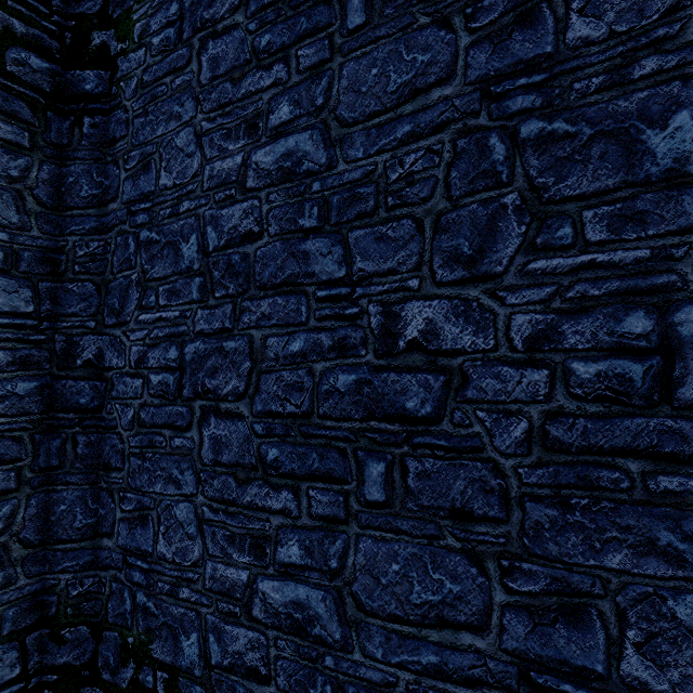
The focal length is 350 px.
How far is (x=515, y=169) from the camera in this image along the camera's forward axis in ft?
6.98

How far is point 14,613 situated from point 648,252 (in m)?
5.90

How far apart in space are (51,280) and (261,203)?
263cm

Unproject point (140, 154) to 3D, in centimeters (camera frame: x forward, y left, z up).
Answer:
(363, 216, 201)

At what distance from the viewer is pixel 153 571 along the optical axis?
3217mm

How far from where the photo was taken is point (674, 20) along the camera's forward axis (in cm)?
185

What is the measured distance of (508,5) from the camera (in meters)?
2.20

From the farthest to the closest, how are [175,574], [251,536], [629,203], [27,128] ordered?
[27,128] > [175,574] > [251,536] > [629,203]

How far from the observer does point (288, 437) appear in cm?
270

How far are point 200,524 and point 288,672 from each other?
129 cm

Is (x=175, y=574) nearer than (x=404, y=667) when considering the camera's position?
No

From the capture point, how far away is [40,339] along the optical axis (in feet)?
11.9

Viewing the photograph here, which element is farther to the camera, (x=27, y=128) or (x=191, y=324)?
(x=27, y=128)

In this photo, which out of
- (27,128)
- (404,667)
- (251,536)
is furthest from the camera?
(27,128)

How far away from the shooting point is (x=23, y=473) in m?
3.46

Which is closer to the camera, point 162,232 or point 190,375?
point 190,375

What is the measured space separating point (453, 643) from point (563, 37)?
3720 millimetres

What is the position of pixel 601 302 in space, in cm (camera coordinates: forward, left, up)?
(191, -141, 24)

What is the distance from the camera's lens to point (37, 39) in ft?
12.5

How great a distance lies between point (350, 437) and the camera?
2484mm

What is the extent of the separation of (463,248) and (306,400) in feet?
5.06

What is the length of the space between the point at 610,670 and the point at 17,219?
5904 millimetres

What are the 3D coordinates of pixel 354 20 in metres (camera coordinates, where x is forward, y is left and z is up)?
(2.66, -0.06, 2.50)
